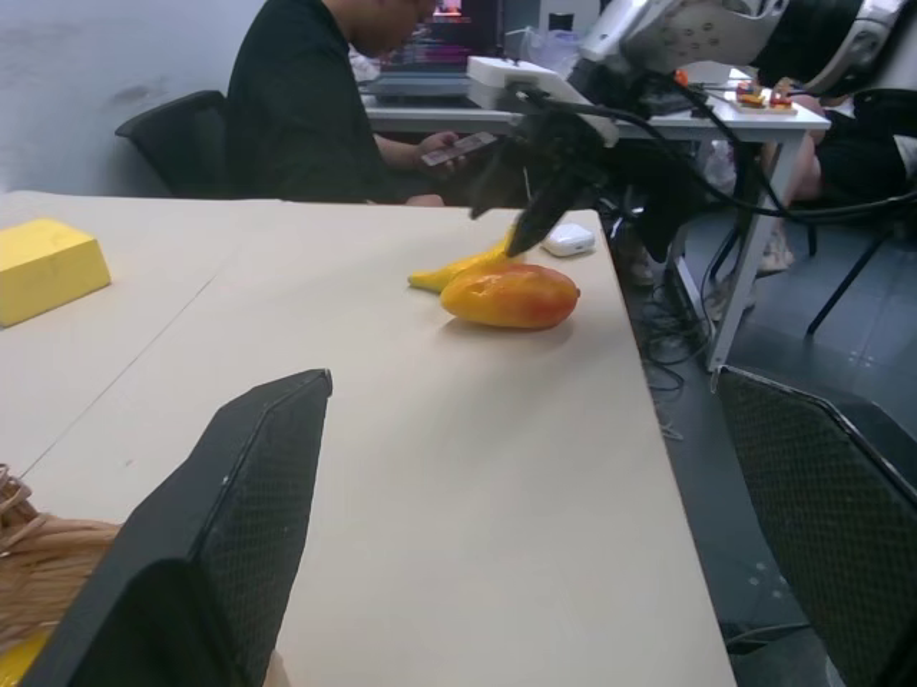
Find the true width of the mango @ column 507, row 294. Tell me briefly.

5.0 cm wide.

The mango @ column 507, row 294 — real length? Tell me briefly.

Roughly 10.5 cm at its longest.

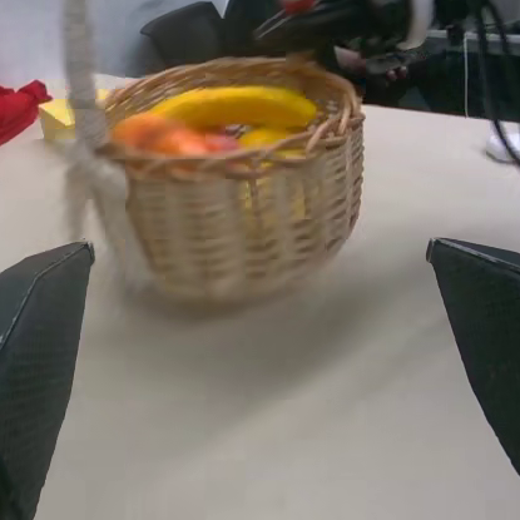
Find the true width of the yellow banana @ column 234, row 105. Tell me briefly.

2.7 cm wide.

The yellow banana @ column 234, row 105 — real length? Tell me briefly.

Roughly 11.4 cm at its longest.

